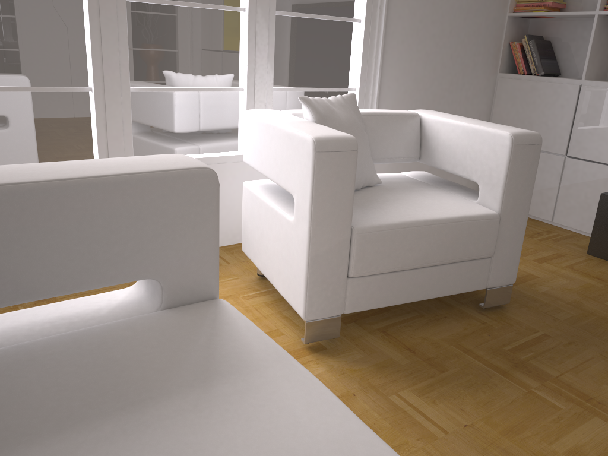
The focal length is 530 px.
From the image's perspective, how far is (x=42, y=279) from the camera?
1092mm

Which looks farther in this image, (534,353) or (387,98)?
(387,98)

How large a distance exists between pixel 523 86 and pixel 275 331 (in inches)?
110

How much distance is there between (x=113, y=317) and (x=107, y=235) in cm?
22

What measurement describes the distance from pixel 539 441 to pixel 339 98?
1.58 meters

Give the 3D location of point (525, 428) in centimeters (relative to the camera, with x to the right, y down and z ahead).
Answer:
(71, 68, 169)

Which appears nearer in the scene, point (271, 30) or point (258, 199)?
point (258, 199)

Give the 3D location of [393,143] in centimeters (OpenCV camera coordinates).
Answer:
(45, -37, 266)

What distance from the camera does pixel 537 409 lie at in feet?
5.87

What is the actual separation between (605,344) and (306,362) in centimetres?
130

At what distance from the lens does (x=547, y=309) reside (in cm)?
252

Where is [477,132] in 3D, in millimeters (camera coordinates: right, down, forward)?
(777, -380, 2356)

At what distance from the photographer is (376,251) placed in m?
2.03

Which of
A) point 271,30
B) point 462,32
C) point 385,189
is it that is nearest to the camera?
point 385,189

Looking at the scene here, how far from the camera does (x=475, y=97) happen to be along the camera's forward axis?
3.95m

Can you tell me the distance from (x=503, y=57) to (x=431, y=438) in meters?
3.23

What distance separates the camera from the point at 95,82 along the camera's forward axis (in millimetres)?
2430

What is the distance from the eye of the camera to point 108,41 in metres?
2.41

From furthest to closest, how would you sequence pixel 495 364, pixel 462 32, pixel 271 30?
pixel 462 32
pixel 271 30
pixel 495 364

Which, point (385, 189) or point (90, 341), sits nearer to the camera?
point (90, 341)

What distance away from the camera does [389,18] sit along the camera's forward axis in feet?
10.8

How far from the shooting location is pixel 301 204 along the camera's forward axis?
6.36ft

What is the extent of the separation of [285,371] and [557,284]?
2240 mm
